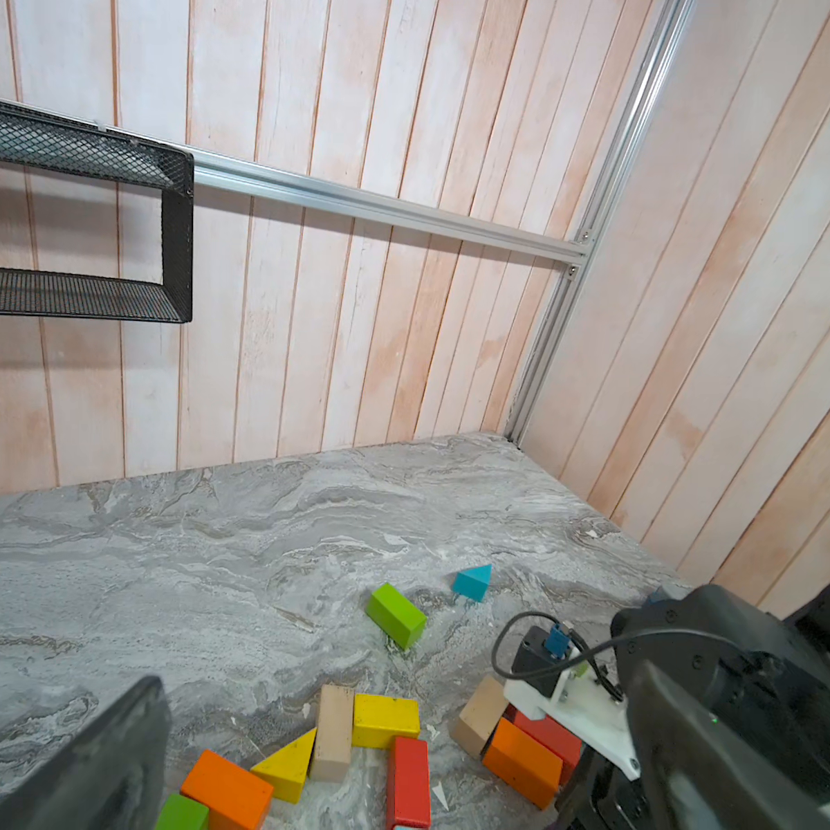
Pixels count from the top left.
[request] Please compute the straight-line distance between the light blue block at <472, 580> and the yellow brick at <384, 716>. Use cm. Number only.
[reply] 20
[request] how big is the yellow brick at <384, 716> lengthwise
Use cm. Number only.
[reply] 6
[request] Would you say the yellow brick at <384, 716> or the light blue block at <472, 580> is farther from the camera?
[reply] light blue block
